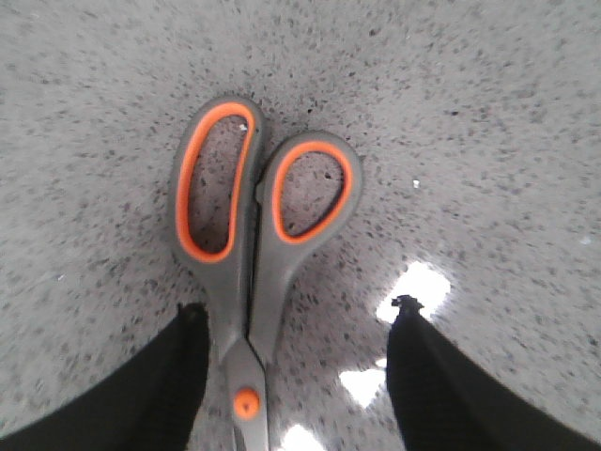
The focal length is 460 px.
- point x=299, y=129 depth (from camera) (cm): 19.8
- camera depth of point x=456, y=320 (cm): 18.8
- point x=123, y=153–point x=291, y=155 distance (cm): 7.2
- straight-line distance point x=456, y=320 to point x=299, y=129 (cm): 10.2
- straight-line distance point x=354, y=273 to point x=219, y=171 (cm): 7.1
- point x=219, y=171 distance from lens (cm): 19.6
